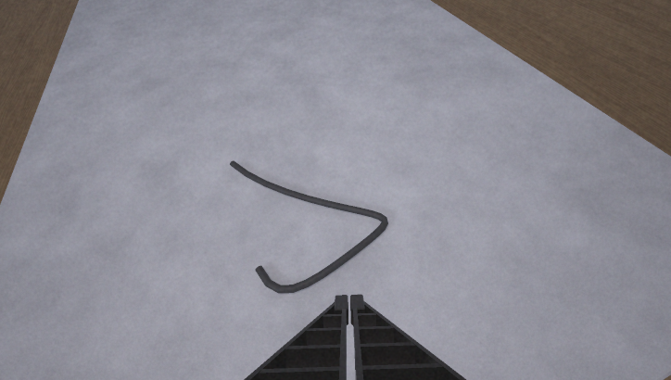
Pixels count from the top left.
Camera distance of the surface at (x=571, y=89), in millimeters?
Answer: 1401 mm
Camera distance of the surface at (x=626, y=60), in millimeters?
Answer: 1489 mm
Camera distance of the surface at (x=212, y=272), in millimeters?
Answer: 298 mm
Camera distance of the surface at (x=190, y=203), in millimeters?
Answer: 351 mm
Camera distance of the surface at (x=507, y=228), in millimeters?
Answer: 290 mm
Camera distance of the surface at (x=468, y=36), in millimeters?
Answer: 507 mm
